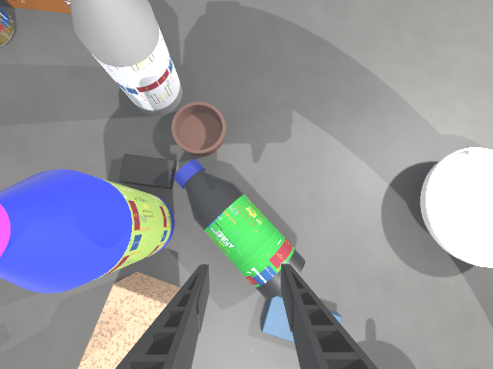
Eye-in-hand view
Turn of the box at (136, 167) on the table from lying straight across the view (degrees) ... 7
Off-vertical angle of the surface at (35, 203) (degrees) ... 27
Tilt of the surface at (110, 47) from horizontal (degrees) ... 64
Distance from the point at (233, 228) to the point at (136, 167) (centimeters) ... 12.5
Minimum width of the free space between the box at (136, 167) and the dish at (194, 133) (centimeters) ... 1.5
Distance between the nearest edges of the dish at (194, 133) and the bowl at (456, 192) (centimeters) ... 21.3
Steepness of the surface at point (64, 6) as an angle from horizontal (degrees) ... 90
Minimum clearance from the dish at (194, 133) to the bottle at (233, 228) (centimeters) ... 0.9
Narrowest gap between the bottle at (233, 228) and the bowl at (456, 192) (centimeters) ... 13.0
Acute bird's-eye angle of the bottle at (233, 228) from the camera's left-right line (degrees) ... 47
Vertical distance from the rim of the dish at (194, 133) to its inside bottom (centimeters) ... 1.8
